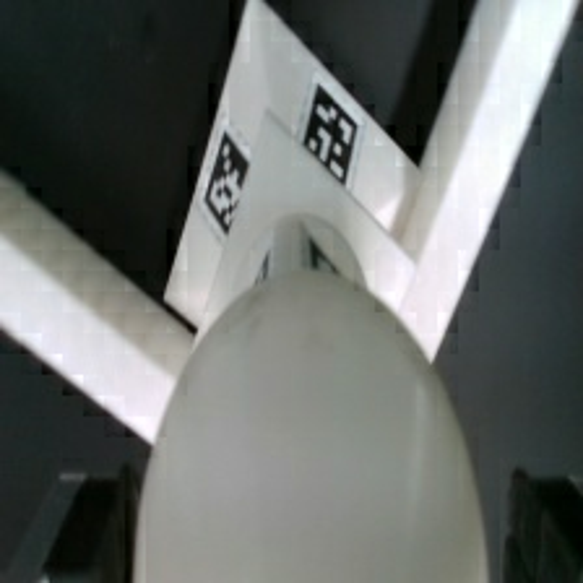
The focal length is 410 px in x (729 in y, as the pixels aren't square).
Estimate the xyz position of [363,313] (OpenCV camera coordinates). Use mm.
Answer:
(11, 3, 68)

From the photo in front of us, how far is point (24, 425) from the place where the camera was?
20.2 centimetres

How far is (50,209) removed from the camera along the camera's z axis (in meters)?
0.184

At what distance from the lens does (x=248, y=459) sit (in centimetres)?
6.3

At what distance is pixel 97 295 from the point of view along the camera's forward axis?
0.173 meters

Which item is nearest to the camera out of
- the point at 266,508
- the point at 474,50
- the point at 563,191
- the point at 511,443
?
the point at 266,508

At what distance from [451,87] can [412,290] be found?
0.184 feet

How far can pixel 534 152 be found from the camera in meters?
0.194

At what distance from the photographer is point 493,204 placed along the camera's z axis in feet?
0.539

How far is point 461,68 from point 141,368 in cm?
15.2

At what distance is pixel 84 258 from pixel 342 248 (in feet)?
0.405

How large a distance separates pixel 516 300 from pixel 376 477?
17.5 cm

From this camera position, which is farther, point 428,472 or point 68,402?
point 68,402

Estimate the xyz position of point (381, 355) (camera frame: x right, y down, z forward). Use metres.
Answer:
(0.014, 0.006, 0.066)

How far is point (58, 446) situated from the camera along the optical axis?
8.08 inches

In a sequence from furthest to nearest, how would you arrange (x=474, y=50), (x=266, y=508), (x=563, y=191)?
(x=563, y=191)
(x=474, y=50)
(x=266, y=508)

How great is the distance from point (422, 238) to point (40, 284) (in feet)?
0.495

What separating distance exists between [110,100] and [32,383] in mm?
88

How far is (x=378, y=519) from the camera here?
0.063m

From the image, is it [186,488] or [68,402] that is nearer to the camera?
[186,488]

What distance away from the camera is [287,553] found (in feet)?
0.202

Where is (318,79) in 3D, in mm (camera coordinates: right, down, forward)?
(10, -48, 170)

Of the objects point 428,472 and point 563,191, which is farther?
point 563,191
